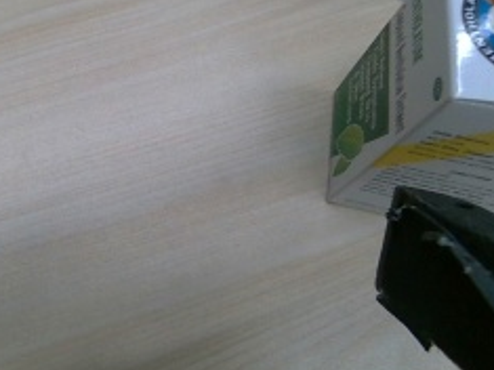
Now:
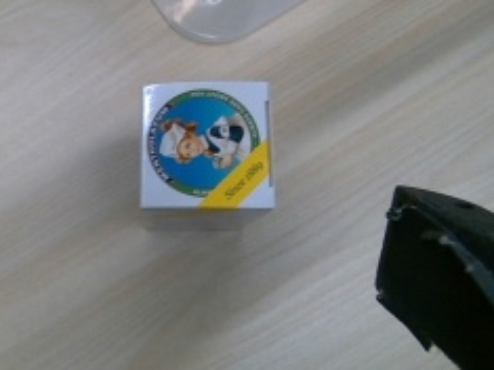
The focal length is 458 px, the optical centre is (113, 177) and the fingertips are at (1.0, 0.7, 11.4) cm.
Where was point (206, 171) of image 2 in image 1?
out of view
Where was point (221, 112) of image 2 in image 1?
out of view
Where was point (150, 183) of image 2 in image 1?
[471, 67]
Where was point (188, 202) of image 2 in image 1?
out of view
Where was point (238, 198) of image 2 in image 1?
out of view
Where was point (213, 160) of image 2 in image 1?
out of view
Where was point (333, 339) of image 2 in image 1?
out of view
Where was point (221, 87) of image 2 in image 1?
out of view
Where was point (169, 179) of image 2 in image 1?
out of view
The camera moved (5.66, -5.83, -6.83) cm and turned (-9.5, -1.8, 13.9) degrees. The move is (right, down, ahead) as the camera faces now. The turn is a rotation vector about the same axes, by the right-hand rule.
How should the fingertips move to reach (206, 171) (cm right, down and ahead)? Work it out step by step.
Same point in image 1: out of view, so can't triangulate
Depth by eye ≈ 15.2 cm
Right of the camera = (x - centre x) × depth / focal length = (206 - 113) × 15.2 / 458 = 3.1 cm
Down from the camera = (y - centre y) × depth / focal length = (171 - 177) × 15.2 / 458 = -0.2 cm
From the fingertips = (right, down, depth) - fingertips = (3.1, -0.2, 15.2) - (1.0, 0.7, 11.4) = (2.1, -0.9, 3.8) cm
Between the fingers? no
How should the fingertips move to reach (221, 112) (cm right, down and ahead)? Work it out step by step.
Same point in image 1: out of view, so can't triangulate
Depth by eye ≈ 15.5 cm
Right of the camera = (x - centre x) × depth / focal length = (221 - 113) × 15.5 / 458 = 3.7 cm
Down from the camera = (y - centre y) × depth / focal length = (112 - 177) × 15.5 / 458 = -2.2 cm
From the fingertips = (right, down, depth) - fingertips = (3.7, -2.2, 15.5) - (1.0, 0.7, 11.4) = (2.7, -2.9, 4.1) cm
Between the fingers? no
